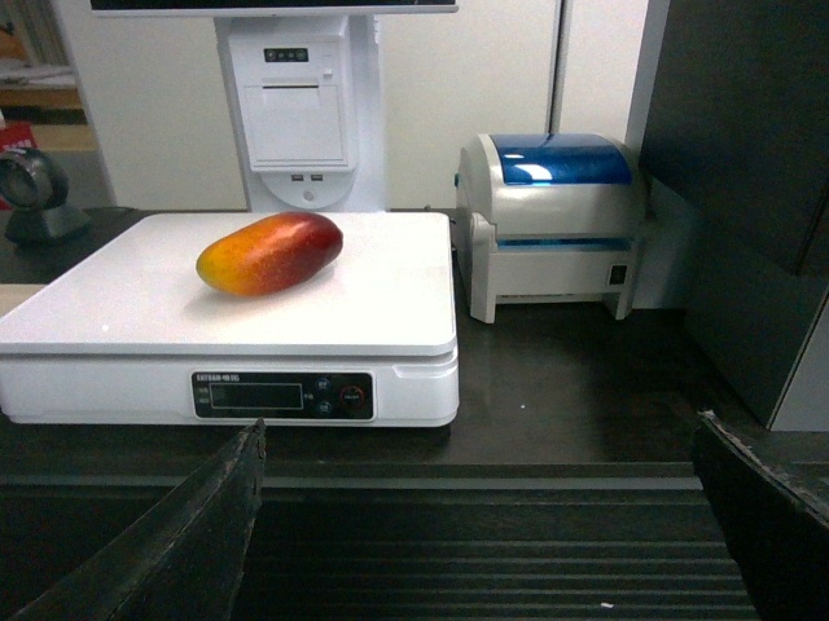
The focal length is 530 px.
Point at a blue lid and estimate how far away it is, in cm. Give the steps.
Location: (542, 167)
Endpoints: (499, 159), (623, 159)
Size in the image = 623 - 499 = 124 px
Real size: about 12.0 cm
Depth = focal length * real size / size in the image = 530 * 12.0 / 124 = 51.3 cm
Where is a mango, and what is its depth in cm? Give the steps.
Location: (272, 255)
Endpoints: (208, 284), (335, 225)
Size in the image = sqrt((335 - 208)^2 + (284 - 225)^2) = 140 px
Real size: about 11.2 cm
Depth = focal length * real size / size in the image = 530 * 11.2 / 140 = 42.4 cm
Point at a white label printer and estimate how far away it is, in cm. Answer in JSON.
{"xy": [551, 203], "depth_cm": 49.7}
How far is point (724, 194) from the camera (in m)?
0.36
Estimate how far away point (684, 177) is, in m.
0.43
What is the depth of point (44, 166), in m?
0.74
